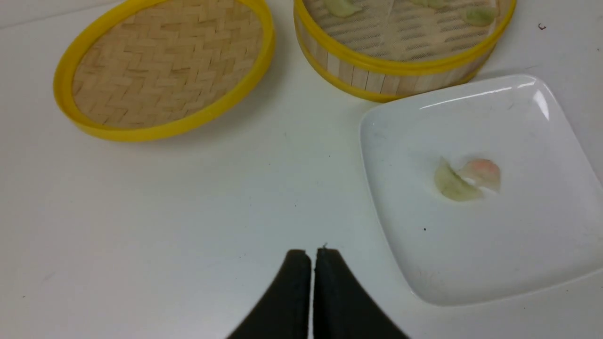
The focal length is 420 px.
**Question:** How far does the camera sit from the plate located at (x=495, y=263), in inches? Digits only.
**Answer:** 17.0

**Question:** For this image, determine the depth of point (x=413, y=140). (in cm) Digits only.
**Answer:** 48.6

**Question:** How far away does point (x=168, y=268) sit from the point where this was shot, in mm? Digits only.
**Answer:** 443

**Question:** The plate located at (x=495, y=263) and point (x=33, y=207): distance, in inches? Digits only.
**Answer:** 19.5

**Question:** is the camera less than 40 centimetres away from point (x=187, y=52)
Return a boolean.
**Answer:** false

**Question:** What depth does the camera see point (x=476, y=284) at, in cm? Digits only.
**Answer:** 42.5

